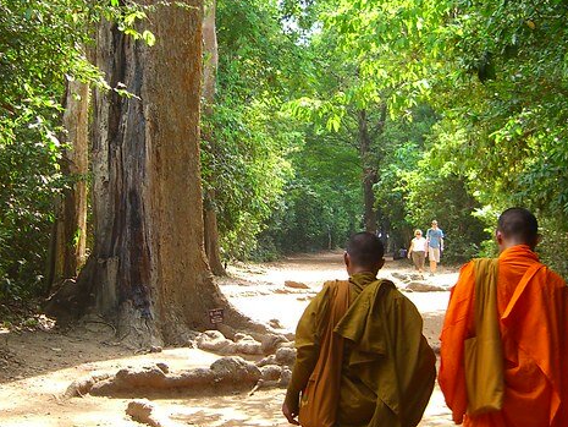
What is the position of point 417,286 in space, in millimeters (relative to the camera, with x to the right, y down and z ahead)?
(3042, 1699, 23113)

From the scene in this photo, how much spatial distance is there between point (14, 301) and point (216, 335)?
9.42 ft

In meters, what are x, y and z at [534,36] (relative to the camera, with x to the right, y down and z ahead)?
(1.75, -1.24, 7.23)

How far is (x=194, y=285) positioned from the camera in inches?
497

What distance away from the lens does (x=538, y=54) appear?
791cm

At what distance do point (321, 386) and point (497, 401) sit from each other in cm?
82

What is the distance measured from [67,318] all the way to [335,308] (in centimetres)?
830

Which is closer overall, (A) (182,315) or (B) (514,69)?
(B) (514,69)

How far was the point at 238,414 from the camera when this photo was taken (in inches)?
369

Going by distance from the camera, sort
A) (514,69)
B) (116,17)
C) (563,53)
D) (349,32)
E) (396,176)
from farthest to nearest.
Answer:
(396,176) > (349,32) > (116,17) > (514,69) > (563,53)

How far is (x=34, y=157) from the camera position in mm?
11645

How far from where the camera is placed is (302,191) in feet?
169

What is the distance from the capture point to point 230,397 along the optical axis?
399 inches

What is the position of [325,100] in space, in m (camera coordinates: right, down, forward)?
(0.72, -1.99, 17.87)

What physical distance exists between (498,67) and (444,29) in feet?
9.20

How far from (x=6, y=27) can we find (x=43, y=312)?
17.9 ft

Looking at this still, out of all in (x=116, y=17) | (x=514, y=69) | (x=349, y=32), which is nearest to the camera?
(x=514, y=69)

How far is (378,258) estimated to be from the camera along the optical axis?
4.91 metres

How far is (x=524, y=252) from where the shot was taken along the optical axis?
5.03m

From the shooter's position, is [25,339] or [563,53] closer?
[563,53]

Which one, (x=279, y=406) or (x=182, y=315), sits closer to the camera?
(x=279, y=406)

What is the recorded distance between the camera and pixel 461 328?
4909mm

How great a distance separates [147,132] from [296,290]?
38.3 ft
